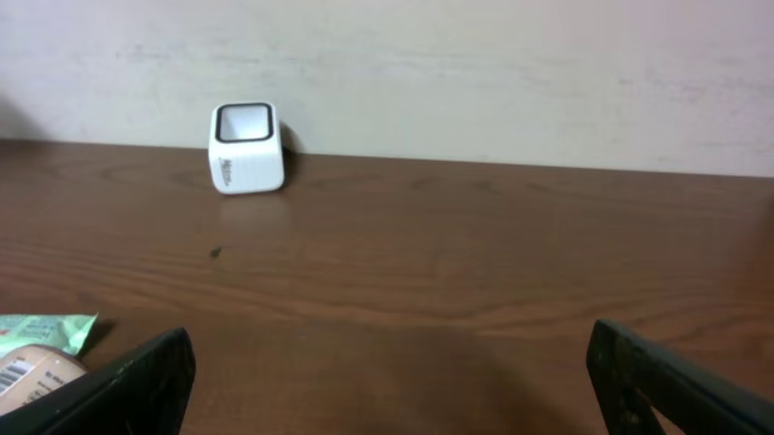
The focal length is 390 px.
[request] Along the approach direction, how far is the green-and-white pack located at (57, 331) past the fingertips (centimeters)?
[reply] Approximately 14.4 centimeters.
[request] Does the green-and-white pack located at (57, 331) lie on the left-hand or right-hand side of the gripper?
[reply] Left for the green-and-white pack located at (57, 331).
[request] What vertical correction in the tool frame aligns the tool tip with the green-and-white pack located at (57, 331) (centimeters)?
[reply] Move 11.9 centimeters down.
